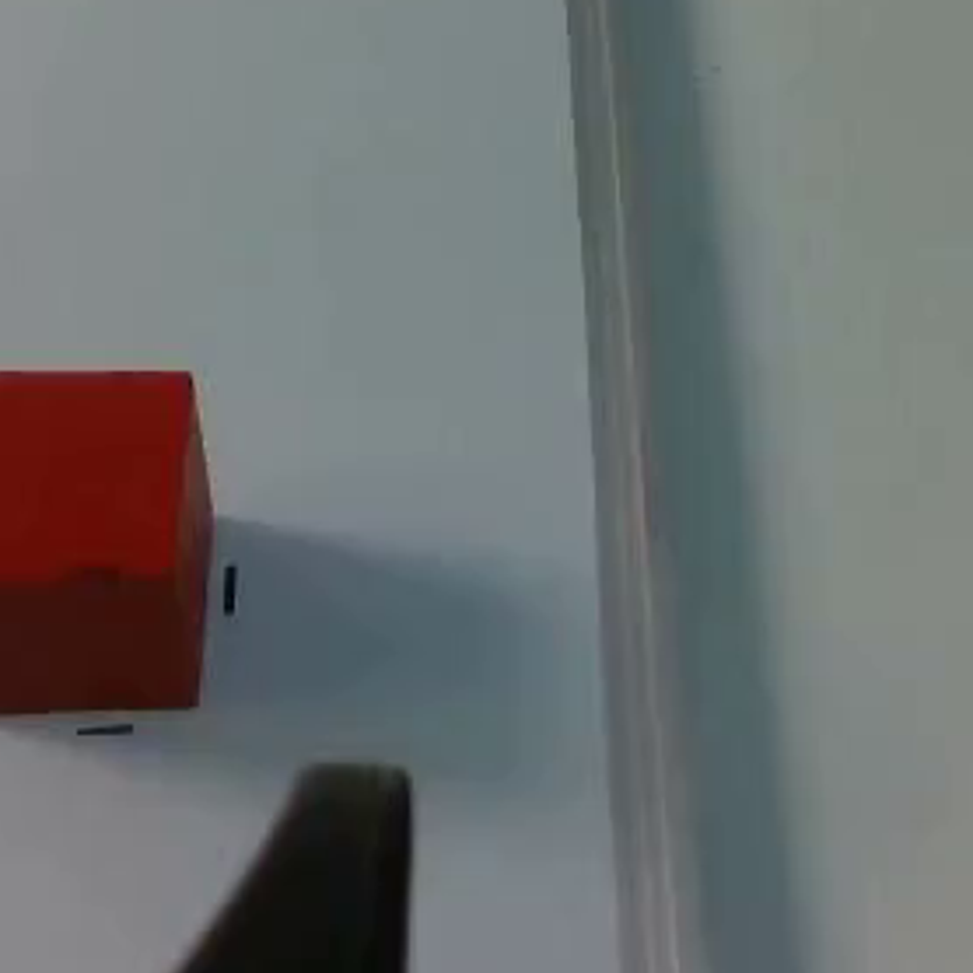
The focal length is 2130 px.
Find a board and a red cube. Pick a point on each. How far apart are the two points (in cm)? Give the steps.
Board: pixel (236, 103), depth ~ 54.9 cm
Red cube: pixel (57, 558), depth ~ 38.8 cm
Difference in the image plane ~ 10.2 cm
Depth difference = 54.9 - 38.8 = 16.1 cm
Total distance = sqrt(difference in the image plane**2 + depth difference**2) = sqrt(10.2**2 + 16.1**2) = 19.1 cm
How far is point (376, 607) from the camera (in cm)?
44.6
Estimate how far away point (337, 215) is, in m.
0.52
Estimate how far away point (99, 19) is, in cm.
57.1
